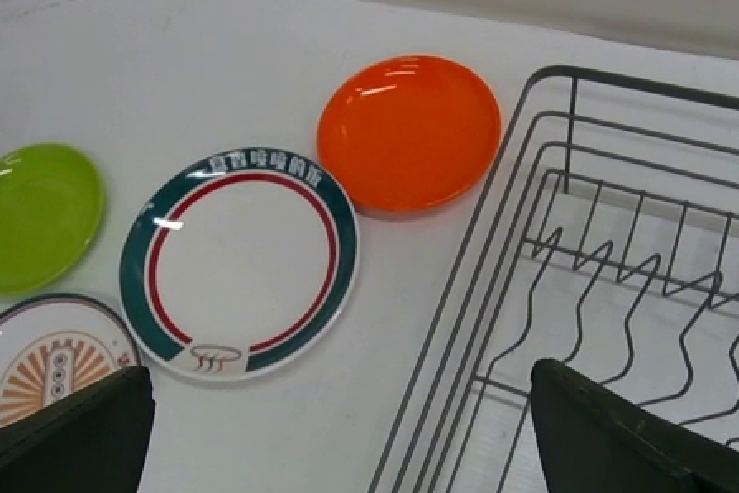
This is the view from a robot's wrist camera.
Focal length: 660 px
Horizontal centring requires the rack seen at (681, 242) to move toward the left.
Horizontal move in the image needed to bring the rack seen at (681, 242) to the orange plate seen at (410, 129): left.
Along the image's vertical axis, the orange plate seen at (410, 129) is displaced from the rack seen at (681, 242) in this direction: up.
